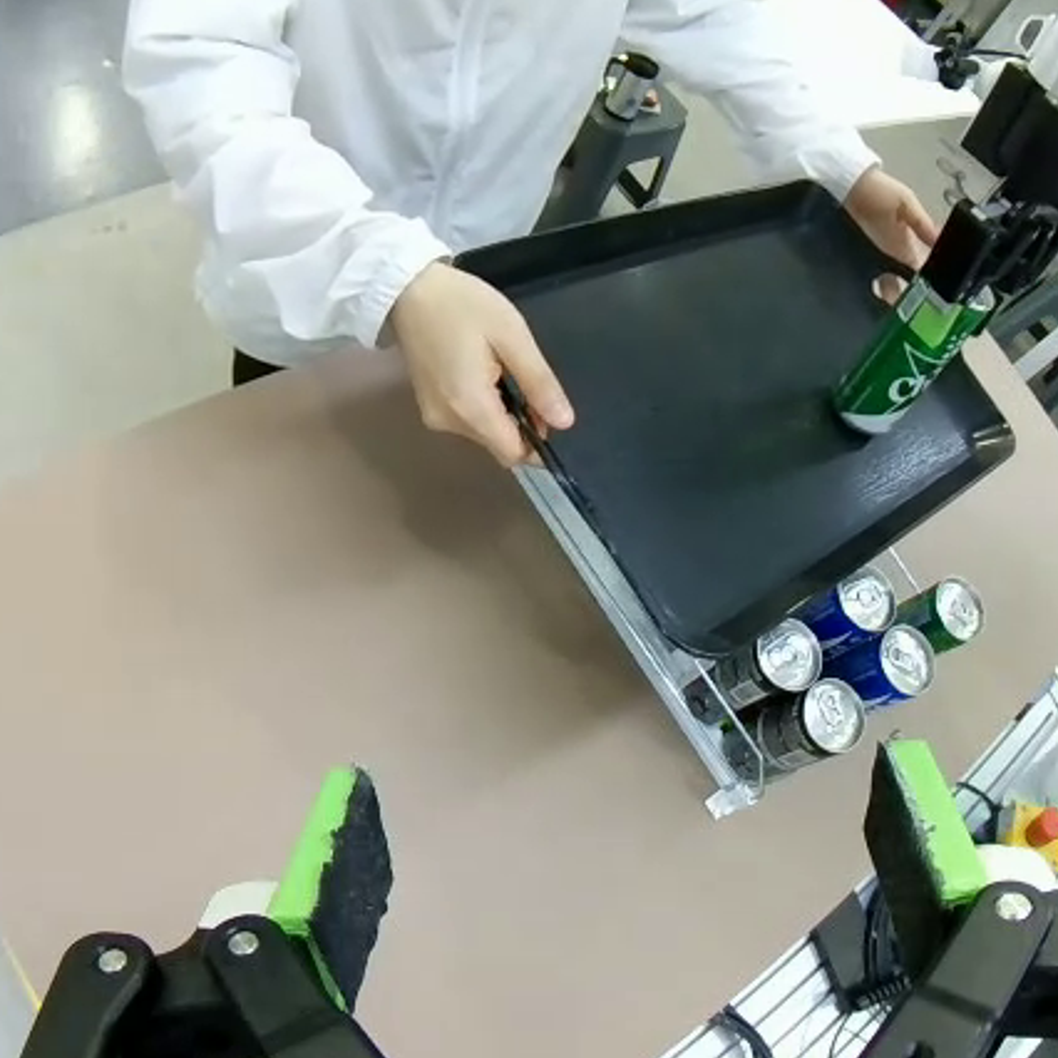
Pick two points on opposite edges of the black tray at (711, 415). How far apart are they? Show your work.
Actual size ≈ 29.2 cm
Edge pixels: (622, 217), (858, 564)
Size in pixels = √((858 - 622)² + (564 - 217)²) = 420 px
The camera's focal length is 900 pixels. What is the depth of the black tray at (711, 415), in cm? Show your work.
Distance = focal length × actual size / size in pixels = 900 × 29.2 / 420 = 62.6 cm
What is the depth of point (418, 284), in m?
0.497
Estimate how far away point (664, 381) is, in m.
0.598
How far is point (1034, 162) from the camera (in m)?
0.408
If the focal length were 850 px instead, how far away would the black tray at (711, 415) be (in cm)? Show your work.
Distance = focal length × actual size / size in pixels = 850 × 29.2 / 420 = 59.1 cm
